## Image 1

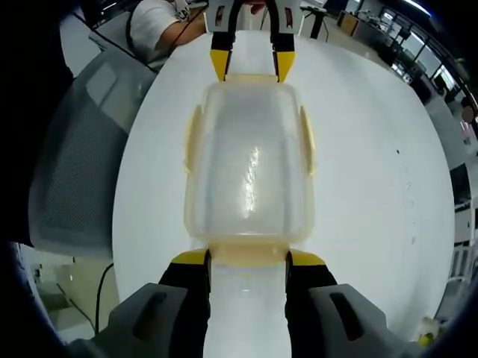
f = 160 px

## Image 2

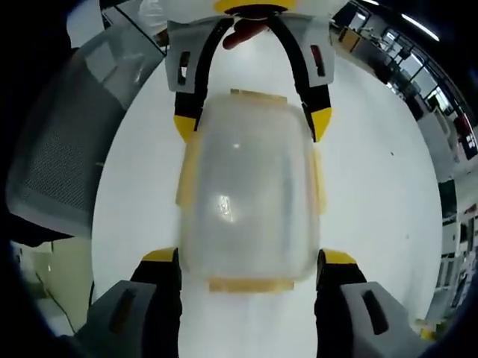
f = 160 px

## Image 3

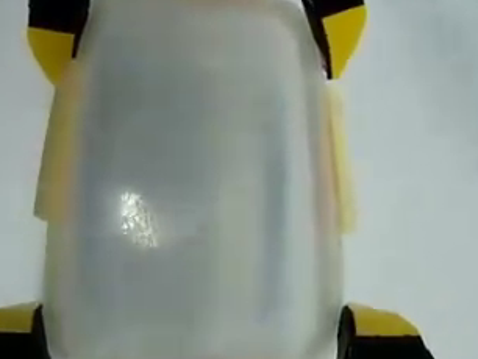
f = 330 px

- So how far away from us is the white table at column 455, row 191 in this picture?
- 9.9 in.
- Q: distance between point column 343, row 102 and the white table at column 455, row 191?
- 5.4 in.
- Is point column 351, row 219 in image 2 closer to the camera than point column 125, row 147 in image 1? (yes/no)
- Yes.
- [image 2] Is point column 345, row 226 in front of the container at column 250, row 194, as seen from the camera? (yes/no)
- No.
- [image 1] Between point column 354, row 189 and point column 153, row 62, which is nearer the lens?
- Point column 354, row 189.
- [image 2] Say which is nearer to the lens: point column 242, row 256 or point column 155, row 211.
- Point column 242, row 256.
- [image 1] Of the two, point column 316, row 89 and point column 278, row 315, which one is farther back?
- Point column 316, row 89.
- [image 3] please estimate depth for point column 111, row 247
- 5.8 in.
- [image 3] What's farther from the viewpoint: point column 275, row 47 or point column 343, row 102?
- Point column 343, row 102.
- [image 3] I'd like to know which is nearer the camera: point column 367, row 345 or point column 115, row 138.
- Point column 367, row 345.
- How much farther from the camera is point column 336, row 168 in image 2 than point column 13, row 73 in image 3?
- 1.9 in.
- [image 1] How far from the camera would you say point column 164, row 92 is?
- 10.8 in.
